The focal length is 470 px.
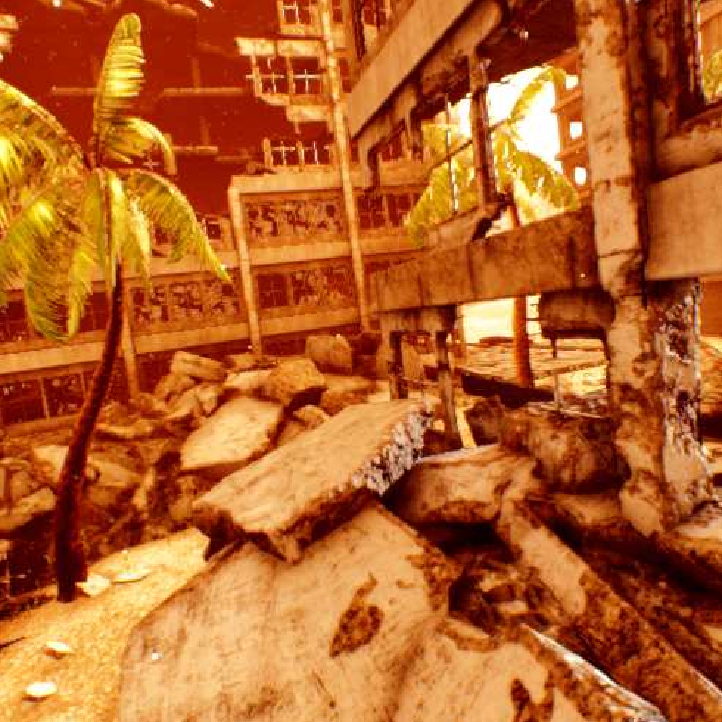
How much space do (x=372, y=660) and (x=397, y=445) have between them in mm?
2365

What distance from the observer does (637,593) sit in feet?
12.2

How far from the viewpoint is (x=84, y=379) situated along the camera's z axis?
17.5m

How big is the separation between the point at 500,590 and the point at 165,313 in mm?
24871

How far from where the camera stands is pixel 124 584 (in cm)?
714

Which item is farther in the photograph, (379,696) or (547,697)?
(379,696)

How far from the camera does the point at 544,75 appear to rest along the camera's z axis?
17030mm

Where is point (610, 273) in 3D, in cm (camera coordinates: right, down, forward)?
(192, -68, 379)

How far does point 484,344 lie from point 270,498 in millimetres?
26439

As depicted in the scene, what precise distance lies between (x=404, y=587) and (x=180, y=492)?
8.52 meters

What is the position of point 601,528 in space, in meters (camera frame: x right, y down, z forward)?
(1.99, 1.39, 4.12)

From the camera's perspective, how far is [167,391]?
16.3m

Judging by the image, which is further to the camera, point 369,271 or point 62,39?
point 369,271

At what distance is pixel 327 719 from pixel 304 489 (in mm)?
2252

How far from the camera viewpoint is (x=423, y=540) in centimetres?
463

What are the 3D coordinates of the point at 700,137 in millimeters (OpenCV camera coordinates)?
(2200, -1459, 3212)

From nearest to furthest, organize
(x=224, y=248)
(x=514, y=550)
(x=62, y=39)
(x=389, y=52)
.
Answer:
1. (x=514, y=550)
2. (x=389, y=52)
3. (x=224, y=248)
4. (x=62, y=39)

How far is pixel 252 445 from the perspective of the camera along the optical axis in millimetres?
11921

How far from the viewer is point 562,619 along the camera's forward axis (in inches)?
145

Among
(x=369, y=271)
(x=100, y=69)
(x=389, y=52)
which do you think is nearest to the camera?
(x=389, y=52)

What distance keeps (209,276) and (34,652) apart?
15.6 m

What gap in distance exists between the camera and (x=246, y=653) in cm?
397

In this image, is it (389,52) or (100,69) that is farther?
(100,69)
